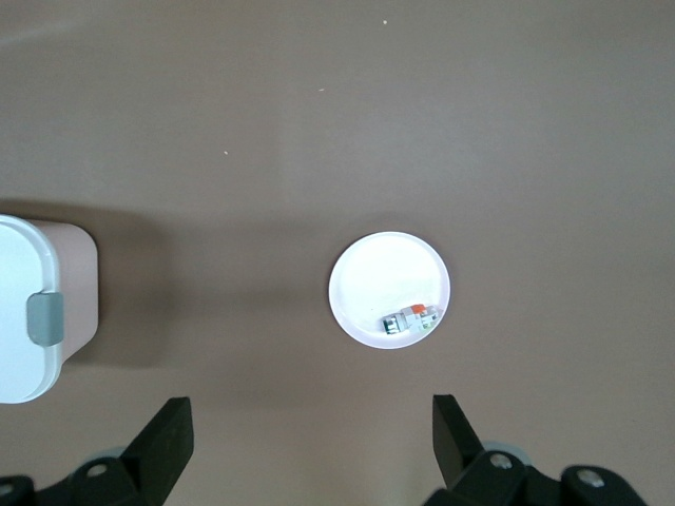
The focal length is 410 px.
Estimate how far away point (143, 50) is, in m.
0.581
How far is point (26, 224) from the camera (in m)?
0.479
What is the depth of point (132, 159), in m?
0.607
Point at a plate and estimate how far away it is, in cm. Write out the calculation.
Pixel: (390, 271)
Edge pixels: (329, 290), (449, 290)
Apparent size = 449 − 329 = 120 px
Actual size ≈ 18.5 cm
Depth = focal length × actual size ÷ apparent size = 410 × 18.5 ÷ 120 = 63.2 cm
